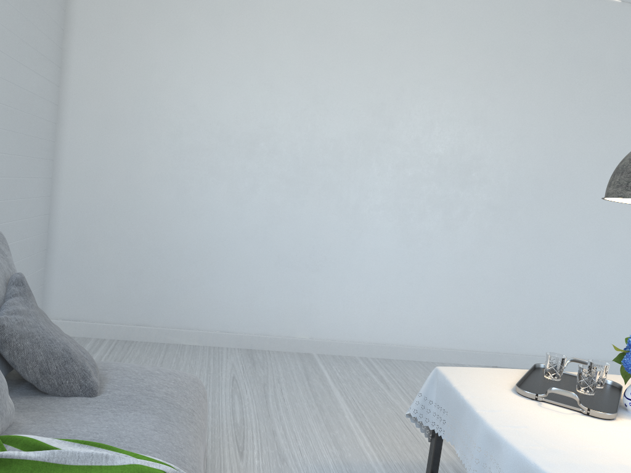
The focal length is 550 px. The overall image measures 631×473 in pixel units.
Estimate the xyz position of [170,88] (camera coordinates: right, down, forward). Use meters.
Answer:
(-1.21, -1.32, 4.56)

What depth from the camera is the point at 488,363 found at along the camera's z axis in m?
5.36

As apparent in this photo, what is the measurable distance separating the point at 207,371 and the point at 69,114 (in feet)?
7.74

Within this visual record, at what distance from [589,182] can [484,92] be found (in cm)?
141

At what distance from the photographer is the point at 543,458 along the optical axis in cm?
176

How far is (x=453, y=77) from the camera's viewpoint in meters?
4.99

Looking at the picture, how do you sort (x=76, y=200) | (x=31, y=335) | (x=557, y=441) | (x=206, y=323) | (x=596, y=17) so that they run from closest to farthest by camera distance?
(x=557, y=441), (x=31, y=335), (x=76, y=200), (x=206, y=323), (x=596, y=17)

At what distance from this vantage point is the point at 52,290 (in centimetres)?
459

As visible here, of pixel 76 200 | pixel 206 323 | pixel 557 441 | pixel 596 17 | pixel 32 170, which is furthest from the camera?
pixel 596 17

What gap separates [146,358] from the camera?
432cm

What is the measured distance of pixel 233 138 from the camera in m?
4.70

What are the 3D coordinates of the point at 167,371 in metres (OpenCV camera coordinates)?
(-0.73, 0.61, 2.69)

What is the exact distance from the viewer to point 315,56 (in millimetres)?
4746

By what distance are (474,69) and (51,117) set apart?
365cm

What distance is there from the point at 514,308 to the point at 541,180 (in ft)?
4.16

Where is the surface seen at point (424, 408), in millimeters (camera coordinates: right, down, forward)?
(502, 749, 2520)

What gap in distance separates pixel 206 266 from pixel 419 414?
109 inches

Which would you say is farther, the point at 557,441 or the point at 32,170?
the point at 32,170

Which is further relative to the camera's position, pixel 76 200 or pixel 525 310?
pixel 525 310

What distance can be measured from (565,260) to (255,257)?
306 centimetres

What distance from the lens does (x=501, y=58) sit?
199 inches

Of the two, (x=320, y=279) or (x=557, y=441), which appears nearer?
(x=557, y=441)

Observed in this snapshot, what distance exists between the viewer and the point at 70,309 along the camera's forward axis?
4630 millimetres
